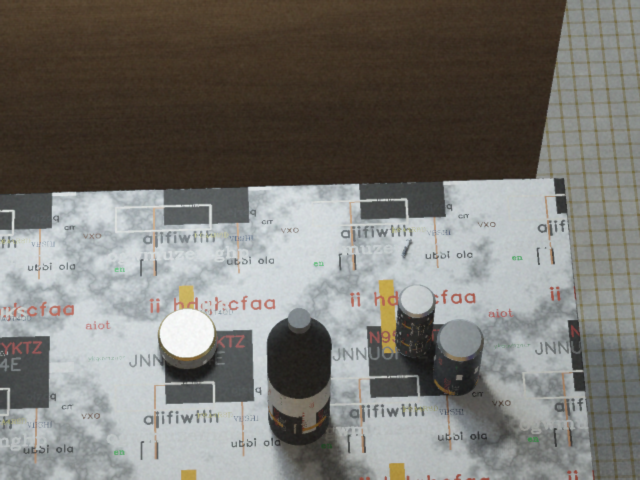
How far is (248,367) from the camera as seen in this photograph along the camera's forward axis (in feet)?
11.425

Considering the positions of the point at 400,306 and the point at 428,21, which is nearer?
the point at 400,306

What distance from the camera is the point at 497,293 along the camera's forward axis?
3545mm

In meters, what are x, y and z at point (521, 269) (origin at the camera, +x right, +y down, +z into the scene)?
(0.298, 0.044, 3.564)

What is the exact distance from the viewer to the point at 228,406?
3452 mm

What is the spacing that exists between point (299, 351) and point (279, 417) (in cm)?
19.3

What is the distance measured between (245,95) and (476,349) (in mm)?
689

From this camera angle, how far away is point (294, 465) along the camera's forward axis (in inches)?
134.20

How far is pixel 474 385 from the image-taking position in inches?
136.09

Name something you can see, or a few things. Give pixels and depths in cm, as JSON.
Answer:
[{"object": "can", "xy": [187, 338], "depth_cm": 346.5}]

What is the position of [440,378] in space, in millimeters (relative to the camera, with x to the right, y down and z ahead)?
(171, 197, 3432)

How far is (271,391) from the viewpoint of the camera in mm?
3317

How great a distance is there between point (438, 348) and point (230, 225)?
16.22 inches

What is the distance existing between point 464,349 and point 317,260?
12.39 inches

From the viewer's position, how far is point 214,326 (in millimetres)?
3478

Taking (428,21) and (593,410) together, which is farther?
(593,410)

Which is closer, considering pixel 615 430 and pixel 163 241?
pixel 163 241

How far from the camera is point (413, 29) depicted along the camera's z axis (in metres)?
3.682
